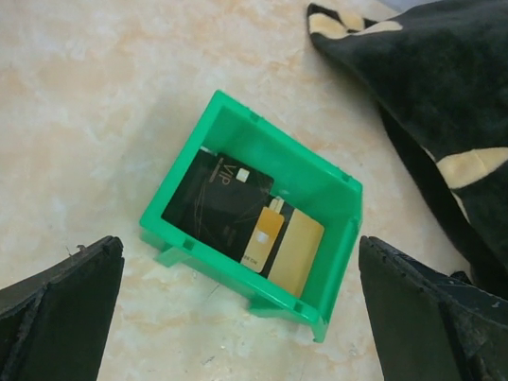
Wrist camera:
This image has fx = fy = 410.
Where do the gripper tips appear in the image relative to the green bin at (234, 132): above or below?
below
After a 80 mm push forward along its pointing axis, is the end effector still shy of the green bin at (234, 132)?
yes
